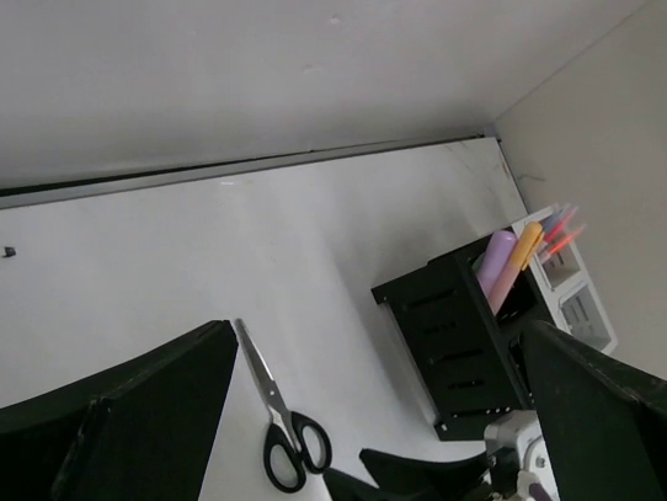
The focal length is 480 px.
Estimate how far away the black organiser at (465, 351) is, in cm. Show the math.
Physical size ~ 14.8 cm
Edge pixels: (417, 367), (546, 308)
Size in the image = sqrt((546 - 417)**2 + (367 - 308)**2) = 142 px
Distance = focal length * physical size / size in the image = 480 * 14.8 / 142 = 50.0 cm
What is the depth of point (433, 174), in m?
0.65
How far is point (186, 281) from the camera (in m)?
0.41
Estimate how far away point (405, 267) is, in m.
0.57
